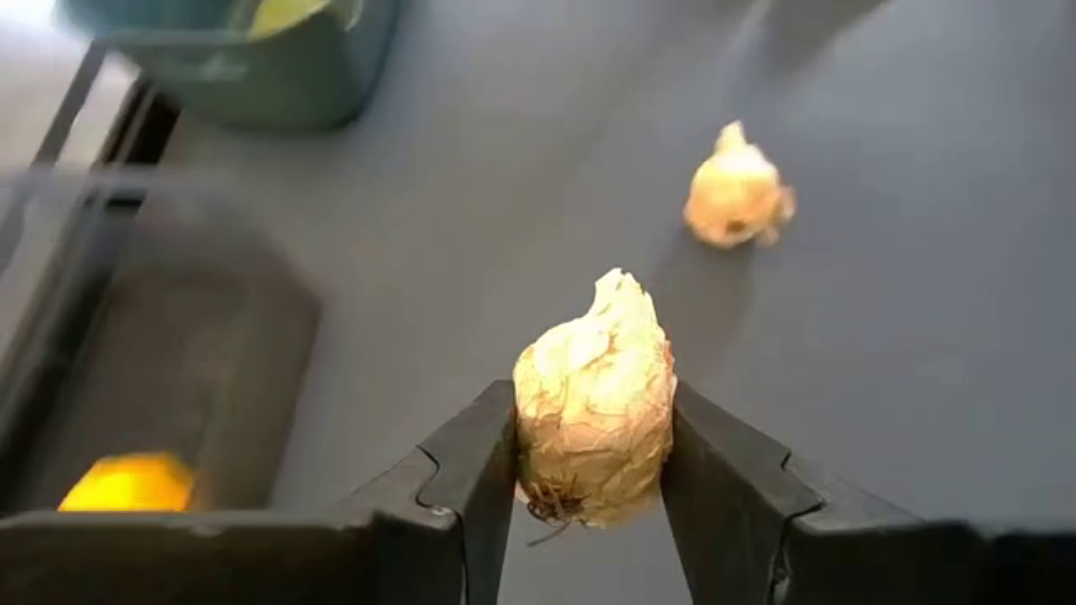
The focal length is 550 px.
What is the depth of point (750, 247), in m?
0.265
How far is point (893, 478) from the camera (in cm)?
22.1
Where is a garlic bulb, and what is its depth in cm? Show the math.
Location: (596, 378)
Opposite edges: (516, 403), (672, 393)
Size in the image = sqrt((672 - 516)^2 + (403 - 393)^2) = 156 px
Physical size ≈ 2.7 cm
Distance from the camera = focal length * physical size / size in the image = 550 * 2.7 / 156 = 9.5 cm
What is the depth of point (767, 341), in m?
0.248
